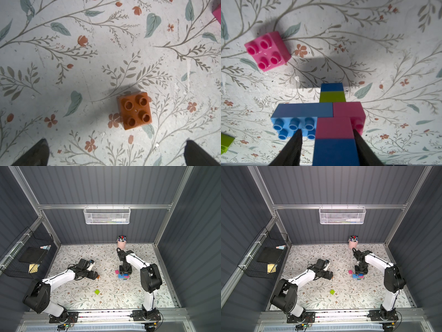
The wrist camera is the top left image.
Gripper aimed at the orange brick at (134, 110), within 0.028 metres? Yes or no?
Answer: Yes
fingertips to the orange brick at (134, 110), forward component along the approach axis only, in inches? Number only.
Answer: 1.8
